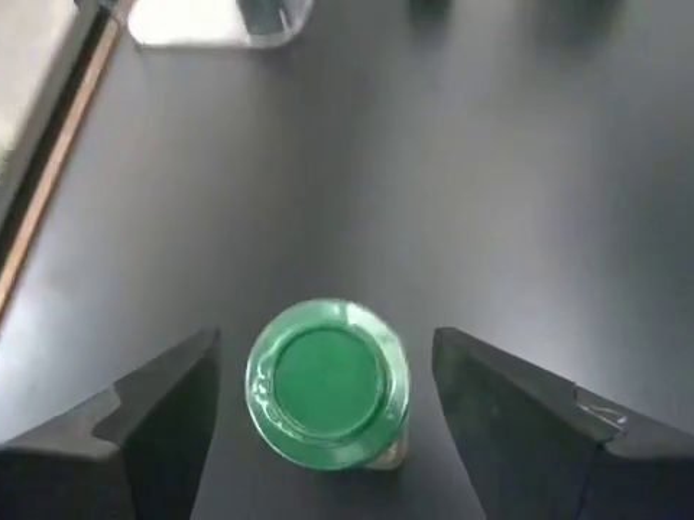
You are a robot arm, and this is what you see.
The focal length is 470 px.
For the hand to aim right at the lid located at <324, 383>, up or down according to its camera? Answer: Down.
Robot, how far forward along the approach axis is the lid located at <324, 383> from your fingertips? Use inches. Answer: 0.3 in.
